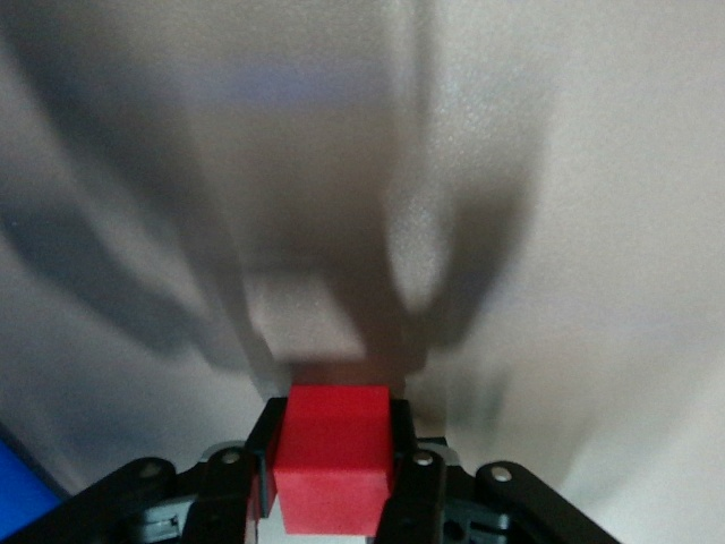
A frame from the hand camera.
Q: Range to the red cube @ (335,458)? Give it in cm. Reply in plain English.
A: From where the picture was taken, the red cube @ (335,458) is about 12.6 centimeters away.
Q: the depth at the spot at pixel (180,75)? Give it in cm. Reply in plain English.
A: The spot at pixel (180,75) lies at roughly 9.5 centimeters from the camera.
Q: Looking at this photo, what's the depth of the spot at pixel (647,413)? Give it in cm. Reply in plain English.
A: The spot at pixel (647,413) is at a depth of 16.6 centimeters.
